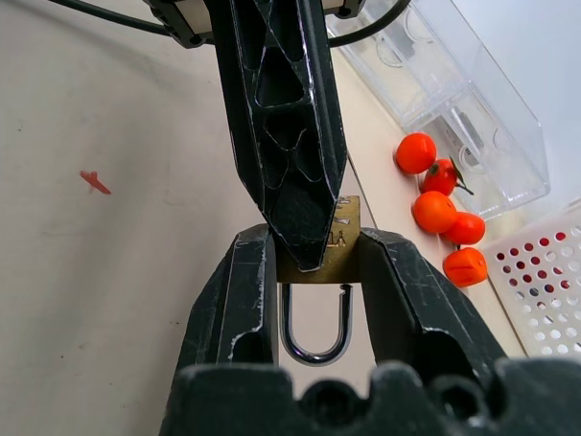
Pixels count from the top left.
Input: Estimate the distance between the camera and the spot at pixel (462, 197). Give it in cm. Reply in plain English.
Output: 43.6 cm.
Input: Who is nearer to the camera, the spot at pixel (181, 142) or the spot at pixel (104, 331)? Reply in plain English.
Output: It's the spot at pixel (104, 331).
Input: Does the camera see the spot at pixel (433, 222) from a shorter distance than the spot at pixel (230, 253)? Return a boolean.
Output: false
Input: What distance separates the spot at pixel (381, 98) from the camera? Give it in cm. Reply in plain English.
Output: Roughly 41.9 cm from the viewpoint.
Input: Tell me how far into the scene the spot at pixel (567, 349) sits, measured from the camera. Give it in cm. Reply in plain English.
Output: It's about 35.7 cm away.
